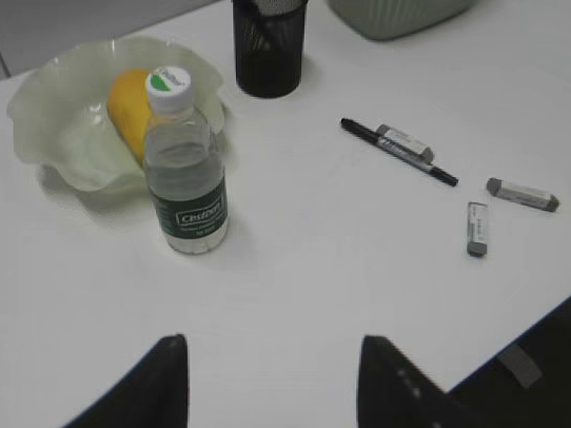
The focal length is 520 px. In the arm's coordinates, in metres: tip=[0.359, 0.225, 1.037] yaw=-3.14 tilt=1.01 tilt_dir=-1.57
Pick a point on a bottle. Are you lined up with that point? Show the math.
Bottle: at (182, 163)
Spot straight below the gripper: below the picture
Gap right in the picture ≈ -0.063 m
Gap up in the picture ≈ 0.230 m
Picture right, in the arm's axes = (cos(yaw), sin(yaw)) = (cos(-3.14), sin(-3.14)) = (-1.000, -0.002)
Picture up, in the arm's axes = (-sin(yaw), cos(yaw)) = (0.002, -1.000)
Move = gap right × picture right + gap up × picture up = -0.063 × (-1.000, -0.002) + 0.230 × (0.002, -1.000) = (0.063, -0.230) m
Goal = tip + move = (0.359, 0.225) + (0.063, -0.230) = (0.422, -0.005) m
Distance to move = √(0.063² + (-0.230)²) = 0.238 m
Lined up (within 0.02 m)? 0.238 ≥ 0.02, so no
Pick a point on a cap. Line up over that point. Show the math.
Cap: at (169, 83)
Spot straight below the gripper: below the picture
Gap right in the picture ≈ -0.067 m
Gap up in the picture ≈ 0.247 m
Picture right, in the arm's axes = (cos(yaw), sin(yaw)) = (cos(-3.14), sin(-3.14)) = (-1.000, -0.002)
Picture up, in the arm's axes = (-sin(yaw), cos(yaw)) = (0.002, -1.000)
Move = gap right × picture right + gap up × picture up = -0.067 × (-1.000, -0.002) + 0.247 × (0.002, -1.000) = (0.067, -0.247) m
Goal = tip + move = (0.359, 0.225) + (0.067, -0.247) = (0.426, -0.022) m
Distance to move = √(0.067² + (-0.247)²) = 0.256 m
Lined up before the move (within 0.02 m)? 0.256 ≥ 0.02, so no
